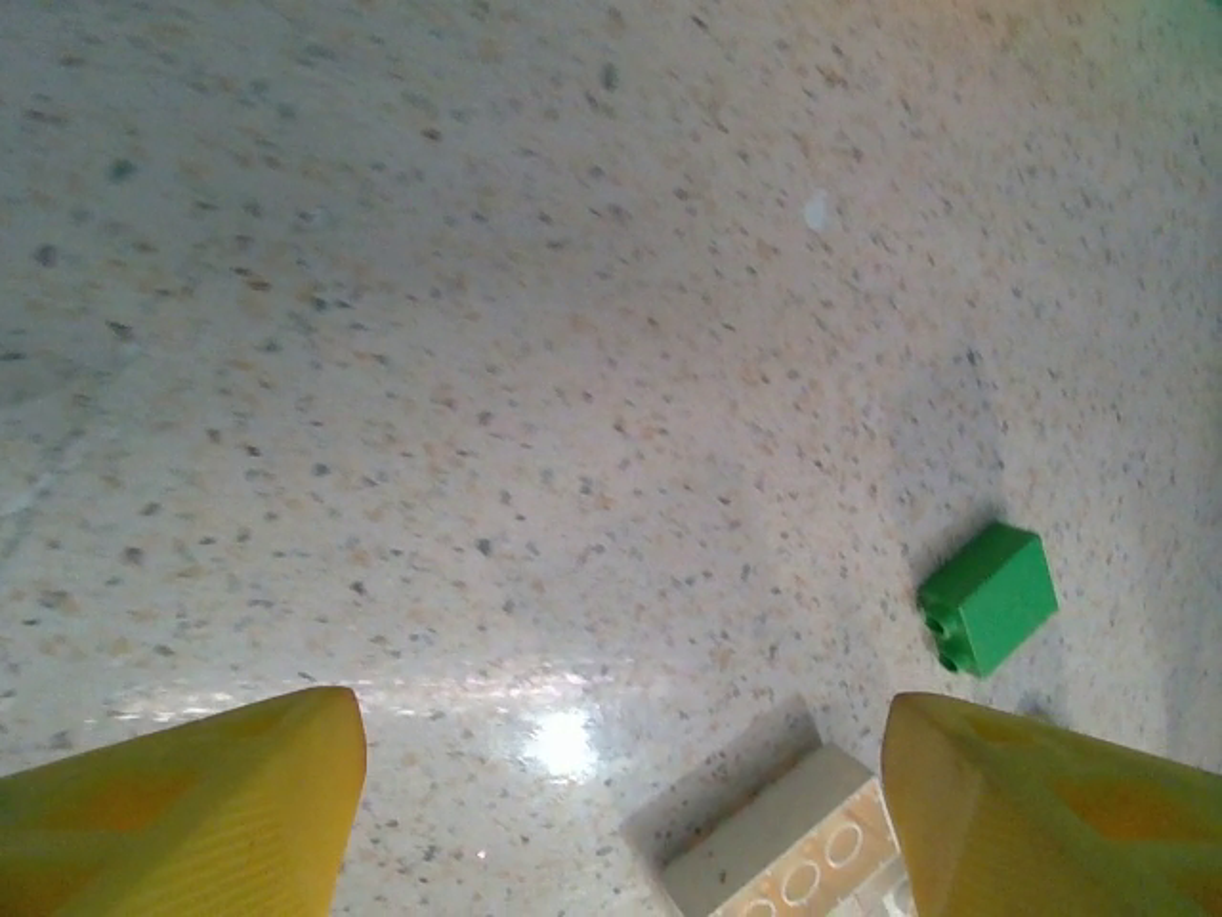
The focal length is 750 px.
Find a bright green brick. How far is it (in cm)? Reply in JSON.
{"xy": [988, 598], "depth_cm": 22.3}
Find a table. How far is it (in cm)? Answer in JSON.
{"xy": [478, 344], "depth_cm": 15.7}
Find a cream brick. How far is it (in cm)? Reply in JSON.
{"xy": [783, 851], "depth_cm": 19.3}
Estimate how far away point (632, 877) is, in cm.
20.1
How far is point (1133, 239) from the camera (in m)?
0.247
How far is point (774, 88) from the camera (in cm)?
17.7
